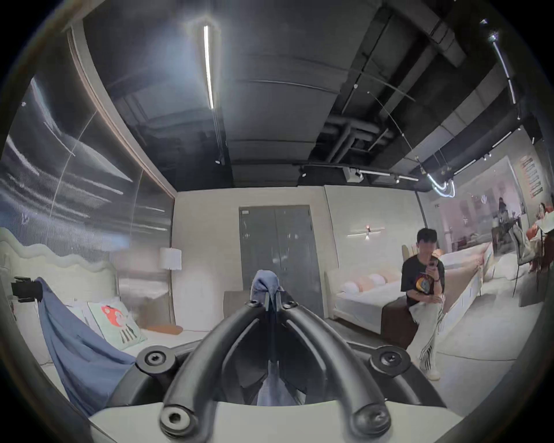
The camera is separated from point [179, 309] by 2.4 metres.
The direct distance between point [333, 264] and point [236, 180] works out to 2.5 metres.
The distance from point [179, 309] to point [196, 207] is 2.0 metres.
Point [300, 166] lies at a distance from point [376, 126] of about 2.0 metres.
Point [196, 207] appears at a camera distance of 3.0 metres.
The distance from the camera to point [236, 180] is 3.1 metres.
